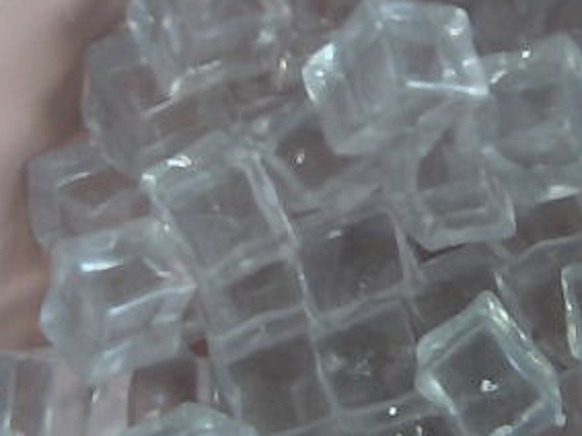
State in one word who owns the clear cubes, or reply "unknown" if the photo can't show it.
Unknown
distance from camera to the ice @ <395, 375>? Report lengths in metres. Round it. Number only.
0.19
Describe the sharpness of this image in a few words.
Soft and slightly blurry
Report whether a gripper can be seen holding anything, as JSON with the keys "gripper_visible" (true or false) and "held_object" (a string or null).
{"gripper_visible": false, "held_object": null}
